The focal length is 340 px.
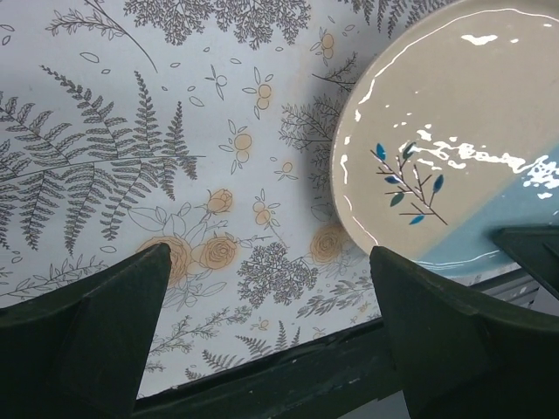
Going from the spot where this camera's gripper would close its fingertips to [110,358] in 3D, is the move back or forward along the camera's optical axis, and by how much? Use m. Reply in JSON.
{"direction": "back", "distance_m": 0.052}

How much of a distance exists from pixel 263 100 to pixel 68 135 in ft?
0.391

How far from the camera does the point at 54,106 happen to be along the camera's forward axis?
173 millimetres

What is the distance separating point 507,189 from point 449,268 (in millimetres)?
76

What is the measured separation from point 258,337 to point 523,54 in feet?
0.934

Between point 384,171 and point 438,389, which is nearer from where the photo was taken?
point 438,389

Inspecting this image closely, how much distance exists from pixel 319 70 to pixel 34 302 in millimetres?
224

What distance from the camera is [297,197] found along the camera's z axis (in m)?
0.274

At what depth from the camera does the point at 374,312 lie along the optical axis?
387 mm

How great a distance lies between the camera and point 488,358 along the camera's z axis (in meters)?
0.068

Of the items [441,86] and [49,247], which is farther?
[441,86]

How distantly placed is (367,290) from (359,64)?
0.225 metres

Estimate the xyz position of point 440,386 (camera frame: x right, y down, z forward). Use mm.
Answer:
(44, 45, 88)

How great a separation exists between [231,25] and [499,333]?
0.675ft

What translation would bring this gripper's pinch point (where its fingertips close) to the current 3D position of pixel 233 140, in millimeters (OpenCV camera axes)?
(-25, -67, 80)

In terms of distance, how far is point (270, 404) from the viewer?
346mm

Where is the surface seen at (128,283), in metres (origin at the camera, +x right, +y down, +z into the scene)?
(-0.046, 0.022, 0.109)

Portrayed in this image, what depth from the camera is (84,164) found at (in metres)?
0.188

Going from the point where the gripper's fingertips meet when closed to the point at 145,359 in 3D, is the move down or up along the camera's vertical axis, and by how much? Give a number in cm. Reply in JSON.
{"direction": "down", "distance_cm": 3.6}

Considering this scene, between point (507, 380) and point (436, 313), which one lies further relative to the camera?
point (436, 313)

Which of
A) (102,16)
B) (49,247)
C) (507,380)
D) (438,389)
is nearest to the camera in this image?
(507,380)

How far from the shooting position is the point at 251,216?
25.8 centimetres

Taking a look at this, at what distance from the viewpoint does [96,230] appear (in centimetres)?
20.3

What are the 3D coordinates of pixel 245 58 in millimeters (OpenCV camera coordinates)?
(-17, -98, 215)

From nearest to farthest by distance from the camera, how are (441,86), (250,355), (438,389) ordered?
(438,389), (441,86), (250,355)

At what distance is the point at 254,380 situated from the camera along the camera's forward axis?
32.5 cm

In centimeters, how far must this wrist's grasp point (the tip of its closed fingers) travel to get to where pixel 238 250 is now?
11.5
